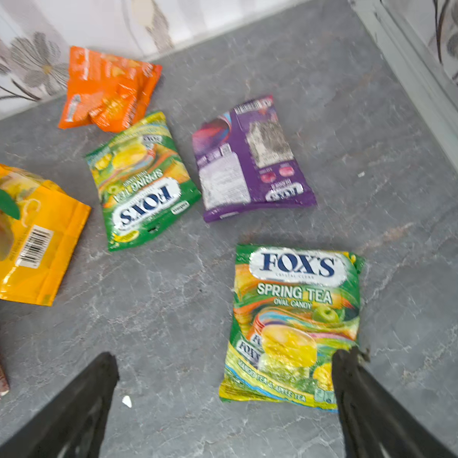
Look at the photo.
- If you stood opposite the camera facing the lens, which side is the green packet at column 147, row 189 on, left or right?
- Right.
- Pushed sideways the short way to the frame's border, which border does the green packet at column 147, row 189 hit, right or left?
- Left.
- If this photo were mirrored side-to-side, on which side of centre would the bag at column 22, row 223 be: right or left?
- Right.
